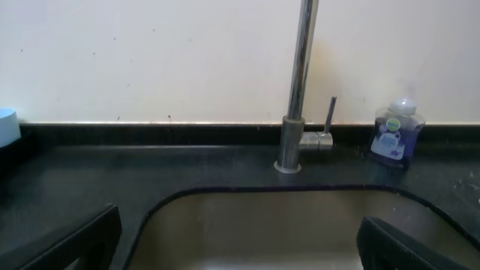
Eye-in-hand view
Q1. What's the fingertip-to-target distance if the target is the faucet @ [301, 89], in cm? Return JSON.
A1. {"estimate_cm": 27.1}

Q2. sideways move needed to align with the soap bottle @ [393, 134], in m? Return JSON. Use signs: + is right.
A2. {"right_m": 0.228}

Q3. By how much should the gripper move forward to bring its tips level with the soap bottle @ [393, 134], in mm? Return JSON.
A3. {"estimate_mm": 275}

